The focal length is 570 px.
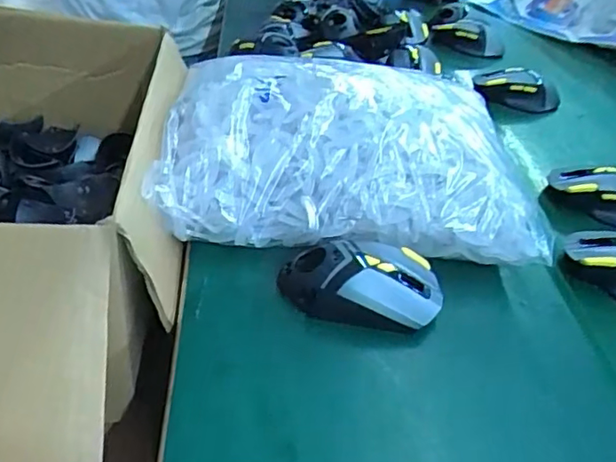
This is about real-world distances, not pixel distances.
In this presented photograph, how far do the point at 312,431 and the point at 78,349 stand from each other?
0.492 ft

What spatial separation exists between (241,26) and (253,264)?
0.74m

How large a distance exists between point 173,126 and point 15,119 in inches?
12.12

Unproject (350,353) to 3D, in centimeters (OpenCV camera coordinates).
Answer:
(3.0, 8.6, 40.2)

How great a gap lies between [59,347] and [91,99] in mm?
403

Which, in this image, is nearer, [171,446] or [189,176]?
[171,446]

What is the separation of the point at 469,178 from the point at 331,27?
47.7 centimetres

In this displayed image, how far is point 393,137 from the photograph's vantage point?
46.5cm

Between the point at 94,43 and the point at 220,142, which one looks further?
the point at 94,43

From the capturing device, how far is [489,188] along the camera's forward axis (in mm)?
456

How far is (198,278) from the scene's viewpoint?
0.45 meters

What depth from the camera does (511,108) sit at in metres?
0.76

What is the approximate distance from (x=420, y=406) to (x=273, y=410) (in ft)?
0.32

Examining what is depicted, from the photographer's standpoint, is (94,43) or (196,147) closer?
(196,147)

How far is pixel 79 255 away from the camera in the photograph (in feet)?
1.12

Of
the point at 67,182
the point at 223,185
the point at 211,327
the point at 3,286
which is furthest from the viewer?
the point at 67,182

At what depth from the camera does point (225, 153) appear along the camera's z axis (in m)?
0.46

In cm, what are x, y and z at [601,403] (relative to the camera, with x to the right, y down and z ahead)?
(21.1, 12.4, 41.0)

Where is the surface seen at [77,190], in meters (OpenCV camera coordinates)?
(-0.245, -0.043, 0.606)

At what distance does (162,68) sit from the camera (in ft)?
1.83

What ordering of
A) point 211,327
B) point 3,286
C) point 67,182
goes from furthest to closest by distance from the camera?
point 67,182 > point 211,327 > point 3,286

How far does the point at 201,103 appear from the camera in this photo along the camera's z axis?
49.1 centimetres

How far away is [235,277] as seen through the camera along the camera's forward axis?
45.0 cm
